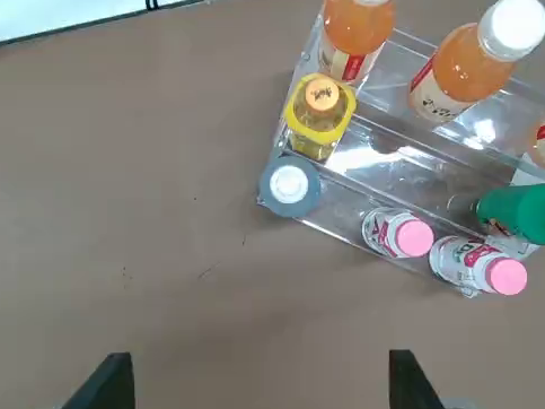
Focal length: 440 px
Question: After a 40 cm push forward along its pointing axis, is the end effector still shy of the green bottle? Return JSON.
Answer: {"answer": false}

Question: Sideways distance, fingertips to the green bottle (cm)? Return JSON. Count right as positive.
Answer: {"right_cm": 26.0}

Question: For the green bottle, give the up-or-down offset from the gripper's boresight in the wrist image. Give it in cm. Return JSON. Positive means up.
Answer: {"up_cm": 1.0}

